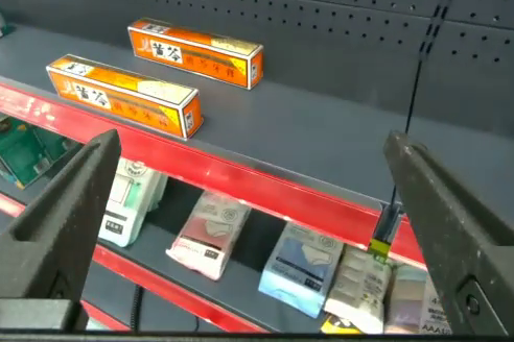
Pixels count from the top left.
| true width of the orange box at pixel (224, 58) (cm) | 5.1 |
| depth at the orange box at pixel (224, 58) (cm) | 41.7 |
